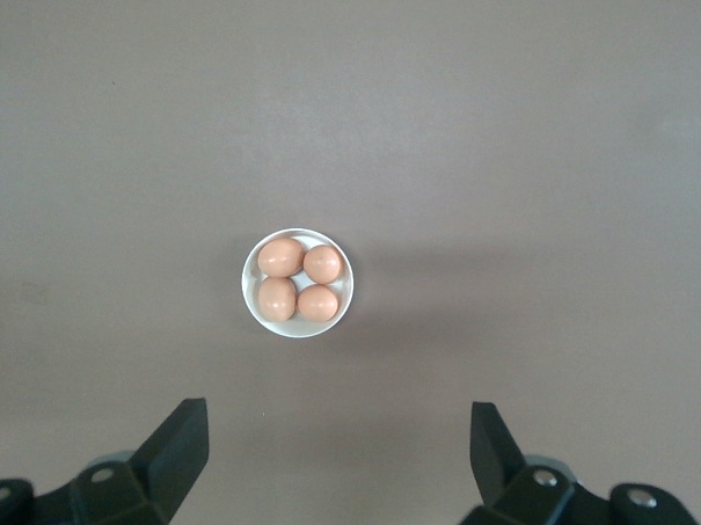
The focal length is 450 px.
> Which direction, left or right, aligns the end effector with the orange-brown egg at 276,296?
Left
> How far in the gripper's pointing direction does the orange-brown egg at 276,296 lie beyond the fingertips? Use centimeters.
Approximately 31.4 cm
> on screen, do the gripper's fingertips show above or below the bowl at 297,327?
Below
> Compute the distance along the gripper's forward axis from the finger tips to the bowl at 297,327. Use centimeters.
Approximately 32.6 cm
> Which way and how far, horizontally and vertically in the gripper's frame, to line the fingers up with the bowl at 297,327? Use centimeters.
Left: 7.0 cm, down: 6.5 cm
